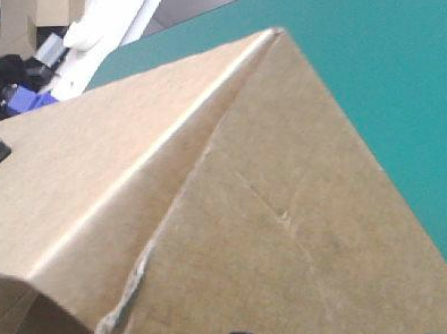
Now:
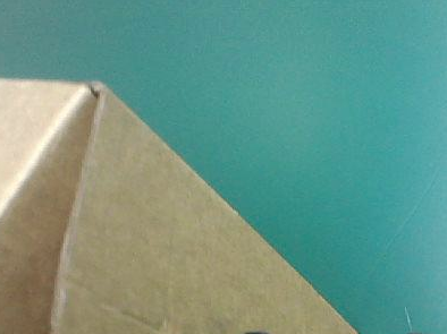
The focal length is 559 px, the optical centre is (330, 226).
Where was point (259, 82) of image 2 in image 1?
[405, 130]
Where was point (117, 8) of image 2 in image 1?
hidden
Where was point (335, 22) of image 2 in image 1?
out of view
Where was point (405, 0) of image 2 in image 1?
out of view
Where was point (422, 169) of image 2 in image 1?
out of view
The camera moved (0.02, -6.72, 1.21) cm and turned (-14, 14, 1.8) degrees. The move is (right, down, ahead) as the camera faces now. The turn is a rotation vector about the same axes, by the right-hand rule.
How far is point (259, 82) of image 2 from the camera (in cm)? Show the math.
Match in image 1: (405, 130)
Lens distortion: small
Corrected for the turn = (405, 130) rotated by (14, -14, -1.8) degrees = (262, -20)
Shift in y = -20 - 82 = -102 px
Pixels from centre = -20 - 226 = -246 px
Depth = (focal length · move down - pixels from centre · move ahead) / shift = (559 · (-6.72) - (-246) · 1.21) / (-102) = (-3756.48 - (-297.66)) / (-102) = -3458.82 / (-102) = 33.9 cm
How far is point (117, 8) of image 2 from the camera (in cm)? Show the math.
Match in image 1: hidden, so can't triangulate
Depth ≈ 41.1 cm
